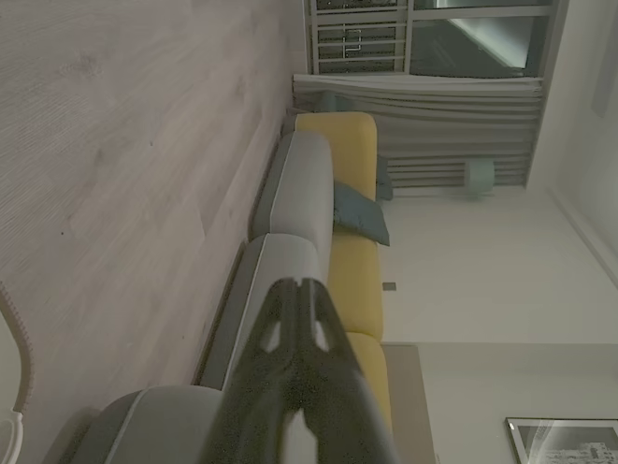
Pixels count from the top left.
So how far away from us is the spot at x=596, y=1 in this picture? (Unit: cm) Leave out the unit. 363.8
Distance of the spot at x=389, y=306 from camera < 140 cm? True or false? False
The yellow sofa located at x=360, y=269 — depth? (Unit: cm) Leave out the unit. 276.0
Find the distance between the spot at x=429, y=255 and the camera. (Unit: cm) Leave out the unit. 355.2
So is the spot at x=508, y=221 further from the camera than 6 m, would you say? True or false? False
